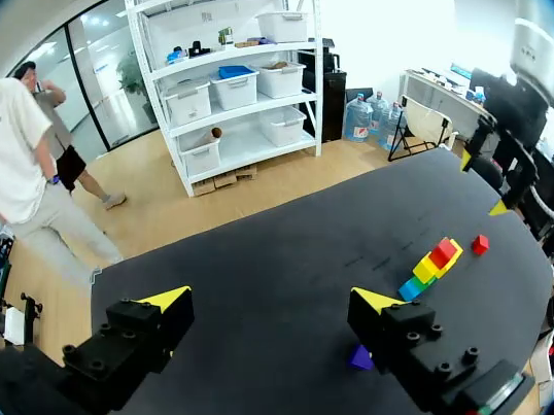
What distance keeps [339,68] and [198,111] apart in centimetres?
130.5

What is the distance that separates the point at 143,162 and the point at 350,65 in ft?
7.82

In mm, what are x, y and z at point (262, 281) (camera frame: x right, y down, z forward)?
(-25, 125, 350)

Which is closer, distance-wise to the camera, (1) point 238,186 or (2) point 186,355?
(2) point 186,355

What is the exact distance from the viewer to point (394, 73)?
1.89 meters

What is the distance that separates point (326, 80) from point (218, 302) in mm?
1774

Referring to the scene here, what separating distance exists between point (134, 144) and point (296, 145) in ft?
7.18

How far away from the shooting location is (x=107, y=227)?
141.4cm

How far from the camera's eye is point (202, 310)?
31.4 centimetres

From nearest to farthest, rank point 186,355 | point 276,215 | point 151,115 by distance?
1. point 186,355
2. point 276,215
3. point 151,115

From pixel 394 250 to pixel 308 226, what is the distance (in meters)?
0.18

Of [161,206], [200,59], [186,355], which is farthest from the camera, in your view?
[161,206]

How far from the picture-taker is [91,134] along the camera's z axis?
2.06m

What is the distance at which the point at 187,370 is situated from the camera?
0.794 feet

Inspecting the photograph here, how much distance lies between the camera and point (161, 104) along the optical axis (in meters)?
1.17

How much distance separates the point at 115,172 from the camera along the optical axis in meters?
1.96

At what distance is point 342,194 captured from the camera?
47.8cm

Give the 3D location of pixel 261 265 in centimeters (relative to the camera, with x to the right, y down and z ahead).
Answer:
(-2.8, 10.1, 37.1)

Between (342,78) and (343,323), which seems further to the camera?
(342,78)

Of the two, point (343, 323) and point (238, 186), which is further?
point (238, 186)

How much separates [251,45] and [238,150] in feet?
2.71

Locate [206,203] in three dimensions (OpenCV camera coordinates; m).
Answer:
(-0.517, -0.031, 1.536)

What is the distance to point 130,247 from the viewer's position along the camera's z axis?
1.28 metres
